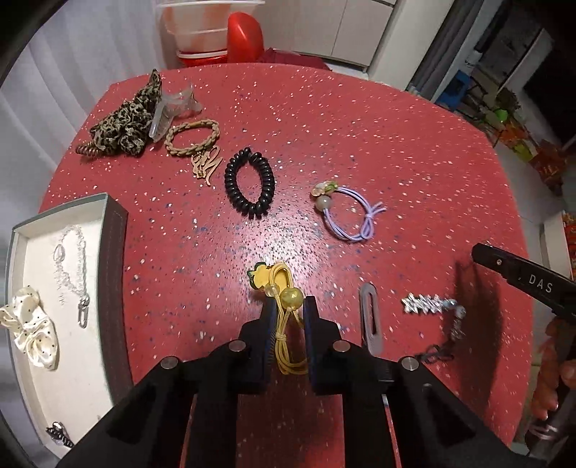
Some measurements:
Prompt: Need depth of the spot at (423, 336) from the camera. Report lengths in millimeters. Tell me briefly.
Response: The spot at (423, 336) sits 160 millimeters from the camera.

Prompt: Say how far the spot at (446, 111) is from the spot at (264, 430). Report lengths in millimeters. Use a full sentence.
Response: A string stretched from the spot at (446, 111) to the spot at (264, 430) would measure 529 millimeters.

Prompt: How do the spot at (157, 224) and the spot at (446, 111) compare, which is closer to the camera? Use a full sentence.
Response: Measured from the camera, the closer of the spot at (157, 224) and the spot at (446, 111) is the spot at (157, 224).

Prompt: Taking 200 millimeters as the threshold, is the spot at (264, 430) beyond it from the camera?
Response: No.

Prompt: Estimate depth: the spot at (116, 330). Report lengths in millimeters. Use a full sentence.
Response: The spot at (116, 330) appears at a camera distance of 121 millimeters.

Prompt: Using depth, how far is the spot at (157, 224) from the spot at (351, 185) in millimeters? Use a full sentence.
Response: The 3D distance between the spot at (157, 224) and the spot at (351, 185) comes to 176 millimeters.

